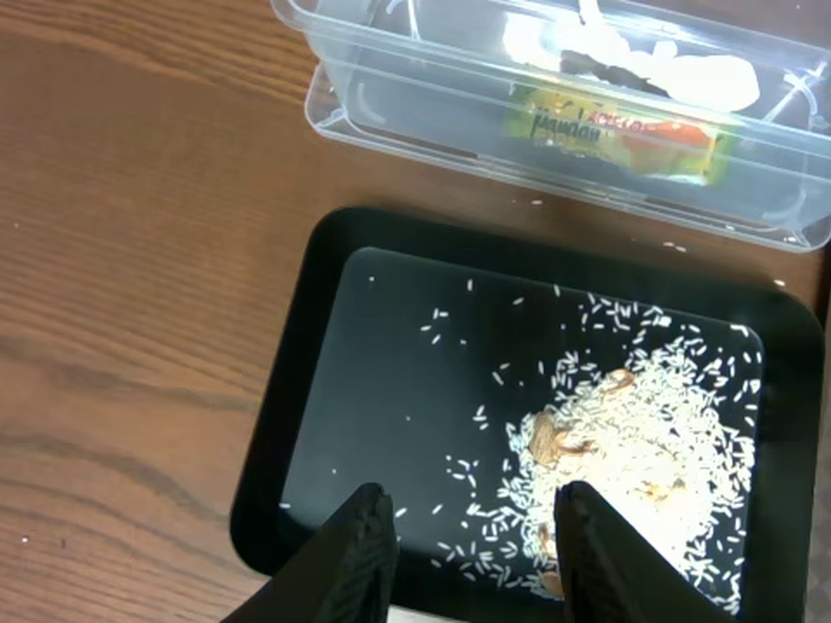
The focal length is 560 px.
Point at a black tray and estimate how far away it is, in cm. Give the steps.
Pixel: (309, 431)
Endpoints: (268, 385), (810, 492)
Apparent span = sqrt((810 - 268)^2 + (492 - 385)^2) = 552 px
True span ≈ 28.6 cm
Distance from the camera = focal length * true span / apparent span = 560 * 28.6 / 552 = 29.0 cm
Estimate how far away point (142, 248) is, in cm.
33.5
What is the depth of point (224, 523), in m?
0.301
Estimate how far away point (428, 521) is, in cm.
29.9
